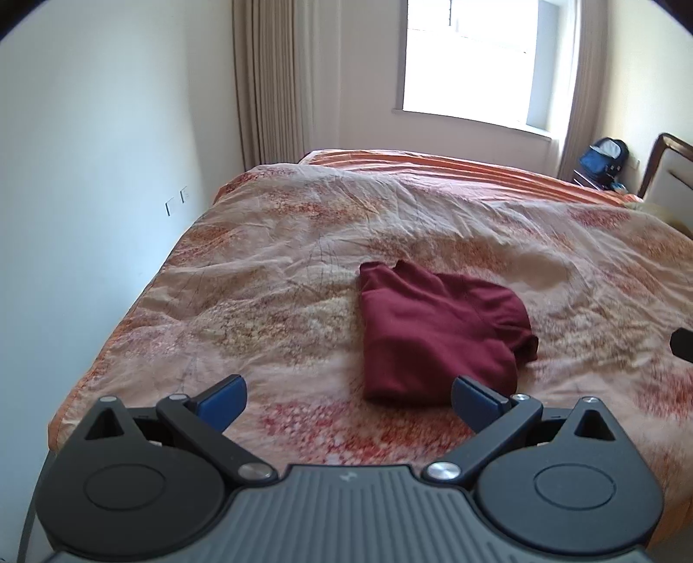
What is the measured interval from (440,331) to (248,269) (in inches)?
13.28

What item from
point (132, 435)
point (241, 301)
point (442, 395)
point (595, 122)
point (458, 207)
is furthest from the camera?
point (595, 122)

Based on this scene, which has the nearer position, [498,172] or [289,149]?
[498,172]

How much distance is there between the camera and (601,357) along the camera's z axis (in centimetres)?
41.3

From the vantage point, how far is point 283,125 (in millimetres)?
2385

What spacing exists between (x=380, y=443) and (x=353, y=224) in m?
0.463

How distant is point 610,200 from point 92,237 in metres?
2.638

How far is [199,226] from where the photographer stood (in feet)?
2.144

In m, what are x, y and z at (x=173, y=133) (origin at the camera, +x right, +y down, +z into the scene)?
(-1.047, -0.992, 1.509)

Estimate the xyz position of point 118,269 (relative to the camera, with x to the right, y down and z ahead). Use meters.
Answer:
(-1.076, -0.147, 1.212)

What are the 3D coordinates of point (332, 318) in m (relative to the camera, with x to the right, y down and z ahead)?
(-0.024, 0.026, 0.464)

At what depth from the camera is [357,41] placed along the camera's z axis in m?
2.016

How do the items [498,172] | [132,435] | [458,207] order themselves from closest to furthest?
[132,435], [458,207], [498,172]

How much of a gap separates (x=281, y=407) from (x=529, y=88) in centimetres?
356.3

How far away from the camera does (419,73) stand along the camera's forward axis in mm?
2277

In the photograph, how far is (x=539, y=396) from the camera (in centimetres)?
36.9

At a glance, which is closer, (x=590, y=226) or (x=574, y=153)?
(x=590, y=226)

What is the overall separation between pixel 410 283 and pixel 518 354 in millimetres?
209

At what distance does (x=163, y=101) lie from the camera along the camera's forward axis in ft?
4.319

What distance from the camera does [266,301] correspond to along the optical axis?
489 millimetres

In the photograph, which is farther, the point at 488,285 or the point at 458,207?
the point at 458,207

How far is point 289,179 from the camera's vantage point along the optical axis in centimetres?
76.8

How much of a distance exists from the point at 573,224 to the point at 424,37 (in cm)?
247.2
